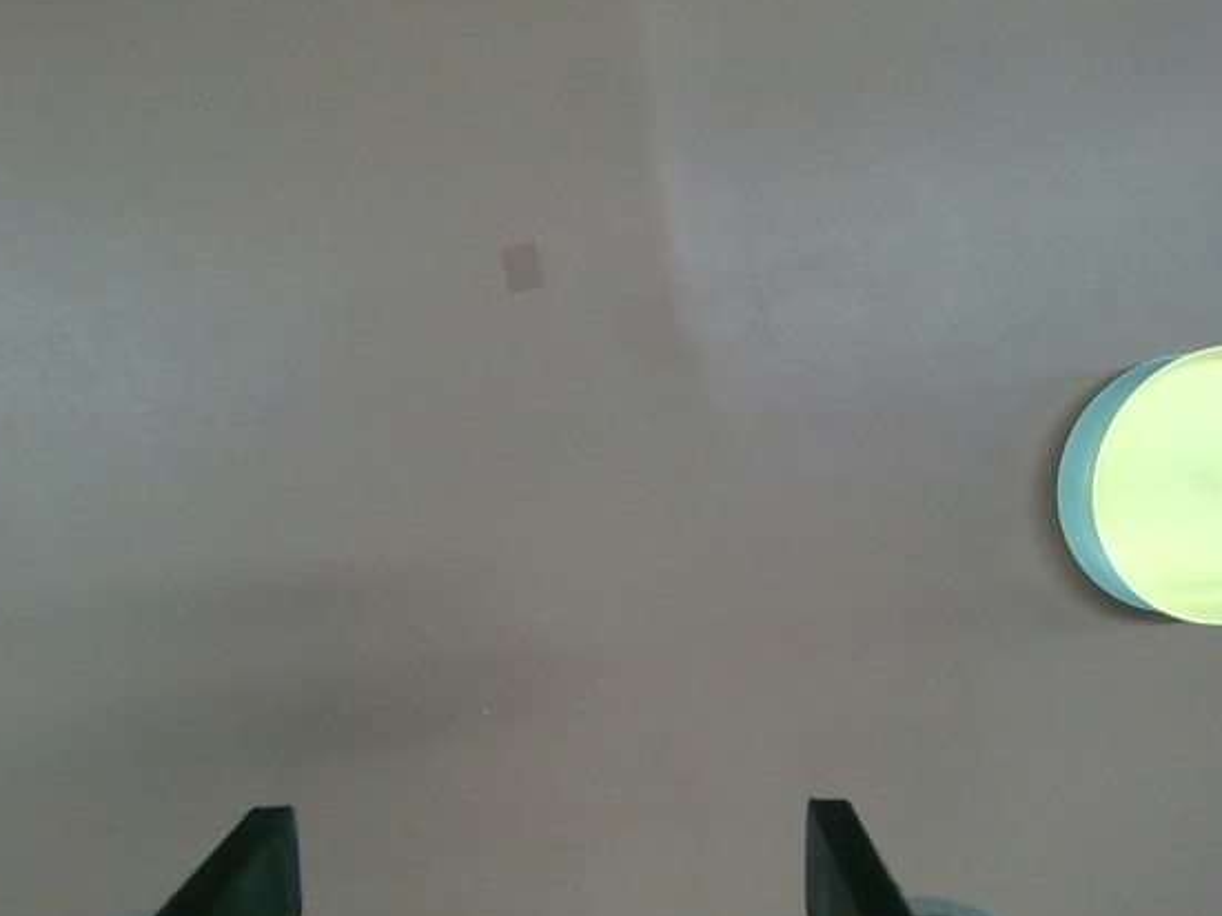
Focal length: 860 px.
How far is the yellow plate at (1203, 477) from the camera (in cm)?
57.8
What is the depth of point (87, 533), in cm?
58.6
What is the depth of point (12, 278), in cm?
56.5
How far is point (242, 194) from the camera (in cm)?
56.2
